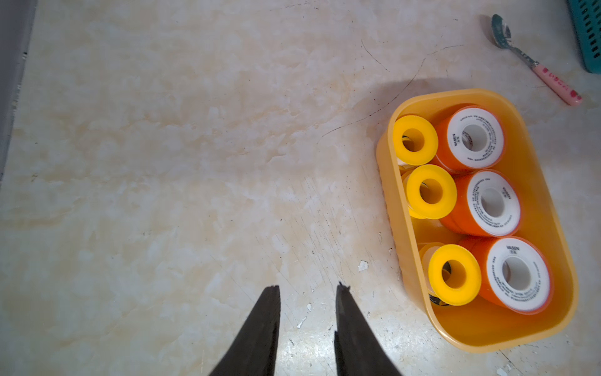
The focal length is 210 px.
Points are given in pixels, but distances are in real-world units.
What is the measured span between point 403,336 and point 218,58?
1.357 ft

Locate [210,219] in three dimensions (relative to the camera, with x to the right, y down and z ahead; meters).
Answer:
(-0.114, 0.044, 0.260)

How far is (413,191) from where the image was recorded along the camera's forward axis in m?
0.235

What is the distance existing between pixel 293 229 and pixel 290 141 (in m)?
0.107

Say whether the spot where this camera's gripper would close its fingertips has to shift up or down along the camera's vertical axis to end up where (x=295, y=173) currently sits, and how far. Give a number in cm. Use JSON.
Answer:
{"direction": "up", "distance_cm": 6.1}

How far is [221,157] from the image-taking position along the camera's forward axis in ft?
0.897

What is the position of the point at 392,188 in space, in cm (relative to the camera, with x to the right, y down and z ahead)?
(10.0, 0.7, 23.3)

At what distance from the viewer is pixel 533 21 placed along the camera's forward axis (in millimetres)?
341

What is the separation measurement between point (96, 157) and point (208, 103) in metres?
0.152

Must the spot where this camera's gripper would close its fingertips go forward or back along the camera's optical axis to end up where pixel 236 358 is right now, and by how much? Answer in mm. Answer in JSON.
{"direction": "back", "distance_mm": 36}

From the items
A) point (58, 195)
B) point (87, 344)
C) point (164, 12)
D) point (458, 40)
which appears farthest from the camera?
point (458, 40)

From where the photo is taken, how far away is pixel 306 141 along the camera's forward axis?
0.283m

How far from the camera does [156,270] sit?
24.7cm

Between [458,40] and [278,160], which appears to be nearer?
[278,160]

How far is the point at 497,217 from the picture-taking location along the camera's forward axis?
22.8 centimetres

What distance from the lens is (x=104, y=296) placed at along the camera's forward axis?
239 mm

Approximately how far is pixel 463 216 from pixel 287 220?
0.202 meters

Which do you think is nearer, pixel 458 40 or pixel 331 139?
pixel 331 139

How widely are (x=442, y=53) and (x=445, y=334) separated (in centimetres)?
34.9

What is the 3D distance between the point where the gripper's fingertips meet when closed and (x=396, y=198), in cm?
17.0

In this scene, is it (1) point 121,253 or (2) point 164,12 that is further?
(2) point 164,12

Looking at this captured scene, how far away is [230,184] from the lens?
268mm

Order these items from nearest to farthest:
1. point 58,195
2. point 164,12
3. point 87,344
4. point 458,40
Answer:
point 87,344
point 58,195
point 164,12
point 458,40

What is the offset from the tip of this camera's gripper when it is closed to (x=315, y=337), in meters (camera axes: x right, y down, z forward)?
(0.015, 0.120, 0.149)

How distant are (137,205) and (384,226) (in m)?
0.310

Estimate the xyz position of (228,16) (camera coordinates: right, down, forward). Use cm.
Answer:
(-10.9, -22.8, 31.0)

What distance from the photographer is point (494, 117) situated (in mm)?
245
